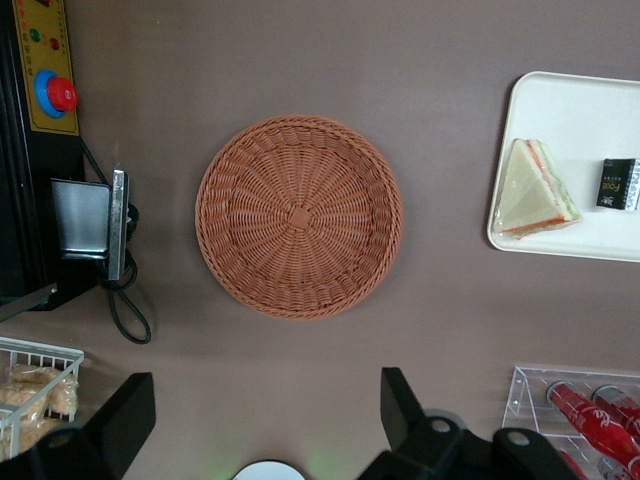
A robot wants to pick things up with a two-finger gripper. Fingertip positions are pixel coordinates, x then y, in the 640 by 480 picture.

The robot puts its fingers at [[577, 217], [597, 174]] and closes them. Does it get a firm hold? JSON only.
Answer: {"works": false, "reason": "misses"}

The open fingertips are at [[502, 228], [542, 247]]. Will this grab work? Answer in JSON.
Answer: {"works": false, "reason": "misses"}

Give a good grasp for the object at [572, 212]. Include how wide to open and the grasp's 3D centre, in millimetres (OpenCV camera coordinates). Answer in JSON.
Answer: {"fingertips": [[557, 236], [573, 192]], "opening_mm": 60, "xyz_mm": [328, -41, 520]}

